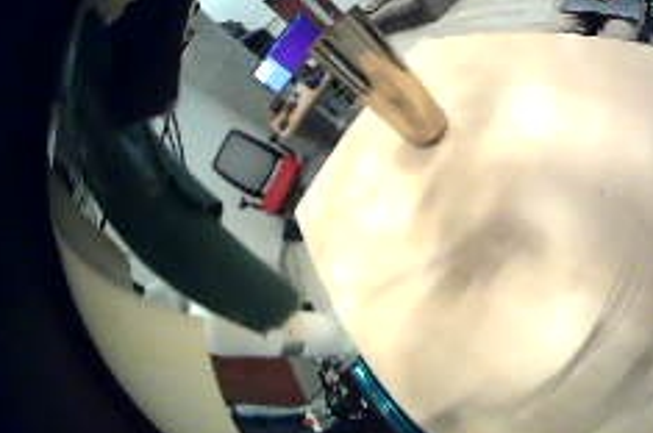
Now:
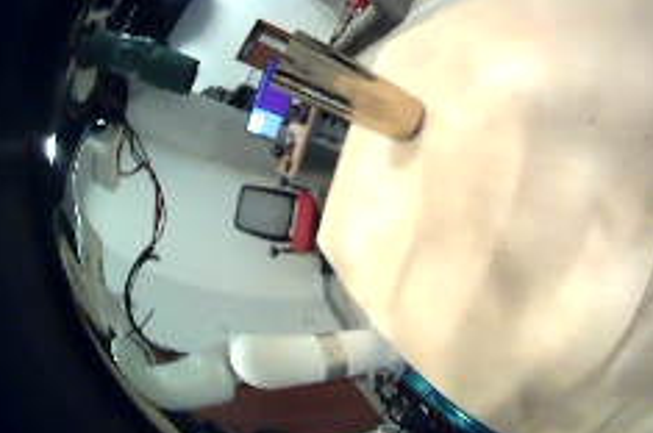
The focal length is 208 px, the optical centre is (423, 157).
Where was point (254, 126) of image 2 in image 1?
[261, 73]
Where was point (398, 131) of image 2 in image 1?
[413, 134]
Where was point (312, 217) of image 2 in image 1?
[290, 182]
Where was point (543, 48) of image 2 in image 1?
[571, 106]
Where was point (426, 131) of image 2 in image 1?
[441, 145]
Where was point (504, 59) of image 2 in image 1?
[532, 102]
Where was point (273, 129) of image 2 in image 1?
[279, 82]
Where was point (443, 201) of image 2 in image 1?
[436, 214]
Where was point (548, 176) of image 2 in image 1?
[540, 223]
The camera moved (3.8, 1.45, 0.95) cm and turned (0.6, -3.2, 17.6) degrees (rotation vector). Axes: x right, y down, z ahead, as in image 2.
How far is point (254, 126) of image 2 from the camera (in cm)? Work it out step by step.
Match in image 1: (261, 73)
Lens distortion: too large to triangulate
Depth by eye ≈ 159.1 cm
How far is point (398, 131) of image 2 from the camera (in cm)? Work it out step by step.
Match in image 1: (413, 134)
Lens distortion: small
Without the rotation = (413, 134) rotated by (-0.6, 3.2, -17.6) degrees = (418, 139)
Parallax in x = 418 - 398 = 20 px
Pixels from centre = 418 - 423 = -5 px
Depth = (focal length * move right - pixels from centre * move ahead) / parallax = (208 * 3.8 - (-5) * 0.95) / 20 = (790.4 - (-4.75)) / 20 = 795.15 / 20 = 39.8 cm
